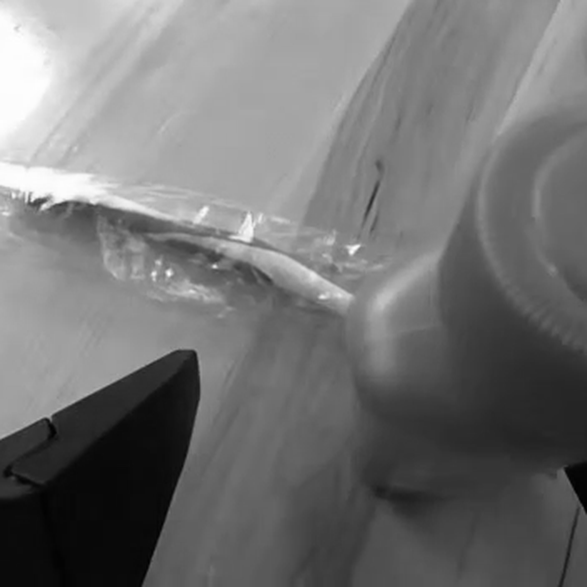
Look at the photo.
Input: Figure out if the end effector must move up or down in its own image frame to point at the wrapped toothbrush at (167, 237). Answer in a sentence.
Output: In the wrist camera image, pointing straight at the wrapped toothbrush at (167, 237) requires the gripper to move up.
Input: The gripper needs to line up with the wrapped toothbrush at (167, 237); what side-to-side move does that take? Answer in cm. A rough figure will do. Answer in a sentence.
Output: The lateral move that lines the hand up with the wrapped toothbrush at (167, 237) is 5 centimetres left.
